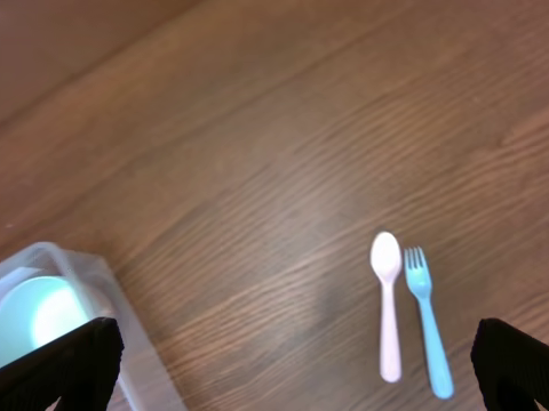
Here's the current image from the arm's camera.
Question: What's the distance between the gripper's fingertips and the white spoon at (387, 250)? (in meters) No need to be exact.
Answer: 0.34

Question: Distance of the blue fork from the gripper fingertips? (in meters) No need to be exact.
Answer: 0.35

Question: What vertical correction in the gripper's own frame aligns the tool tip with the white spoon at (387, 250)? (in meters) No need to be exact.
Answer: down by 0.15

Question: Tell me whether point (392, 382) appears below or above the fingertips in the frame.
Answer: below

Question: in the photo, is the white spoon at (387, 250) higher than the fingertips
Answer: yes

